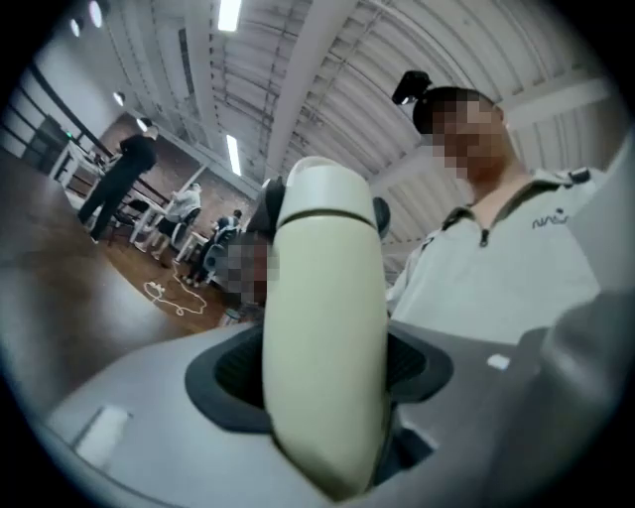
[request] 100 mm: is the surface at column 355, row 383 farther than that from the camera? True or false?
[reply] False.
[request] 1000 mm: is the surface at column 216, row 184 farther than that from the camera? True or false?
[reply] True.
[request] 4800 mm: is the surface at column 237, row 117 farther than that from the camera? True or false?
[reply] False.
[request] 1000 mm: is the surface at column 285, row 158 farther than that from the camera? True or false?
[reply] True.
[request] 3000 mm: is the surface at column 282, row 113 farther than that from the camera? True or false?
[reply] False.
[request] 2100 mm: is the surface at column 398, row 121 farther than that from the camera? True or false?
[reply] False.
